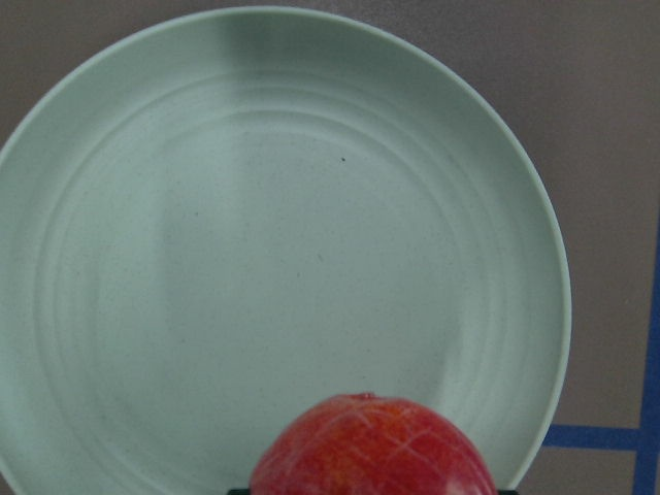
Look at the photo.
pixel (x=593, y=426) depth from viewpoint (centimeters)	20.8
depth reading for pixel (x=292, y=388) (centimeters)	20.1
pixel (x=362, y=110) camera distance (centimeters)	19.6
